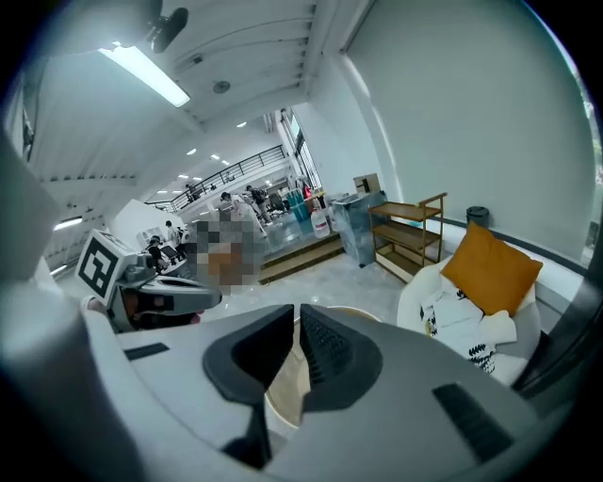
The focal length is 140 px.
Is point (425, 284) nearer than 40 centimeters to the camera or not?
no
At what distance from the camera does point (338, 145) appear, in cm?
196.5 centimeters
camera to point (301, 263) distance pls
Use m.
2.135 meters
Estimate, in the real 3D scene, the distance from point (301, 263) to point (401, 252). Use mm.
1376 millimeters
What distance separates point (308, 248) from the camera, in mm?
2387 millimeters
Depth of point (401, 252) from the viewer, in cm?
142.2 centimeters
